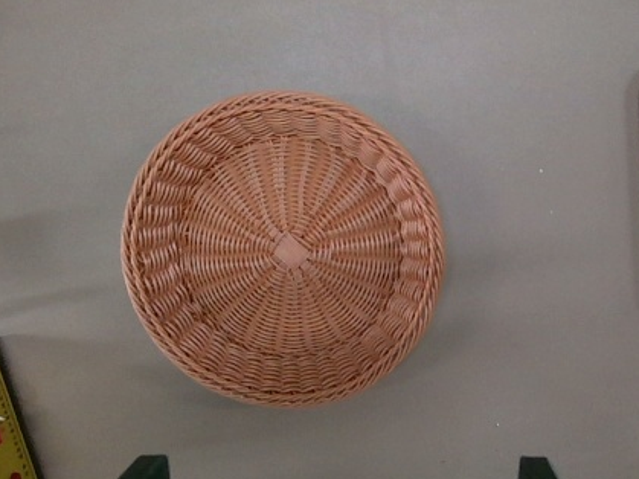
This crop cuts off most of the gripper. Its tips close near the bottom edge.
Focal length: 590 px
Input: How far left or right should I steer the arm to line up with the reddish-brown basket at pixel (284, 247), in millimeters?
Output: left by 92 mm
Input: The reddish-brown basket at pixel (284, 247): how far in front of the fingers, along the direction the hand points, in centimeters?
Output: 42.5 cm
